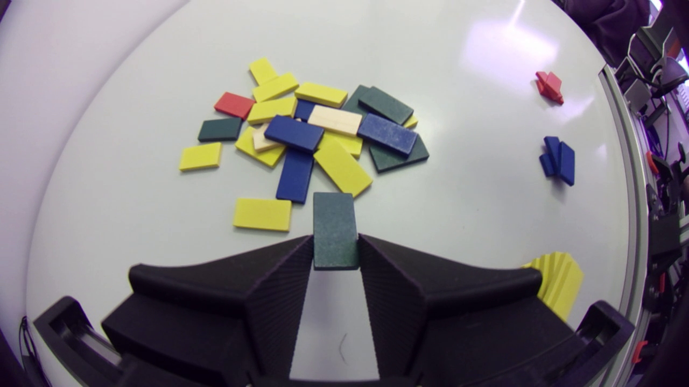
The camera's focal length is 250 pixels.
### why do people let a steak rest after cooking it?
so it keeps its juices

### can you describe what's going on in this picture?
a black two-fingered gripper is holding a dark green block over a white table. there's a messy pile of yellow, blue, green, red and pale wood-coloured blocks in front of it. off to the right are smaller groups of red, blue and yellow blocks, with some cluttered gear past the table's edge.

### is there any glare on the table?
yes, there's a bright reflection on the tabletop toward the upper right.

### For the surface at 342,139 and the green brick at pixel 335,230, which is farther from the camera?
the surface at 342,139

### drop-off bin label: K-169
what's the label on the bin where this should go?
the drop-off bin label is K-169.

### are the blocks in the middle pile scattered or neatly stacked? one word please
scattered

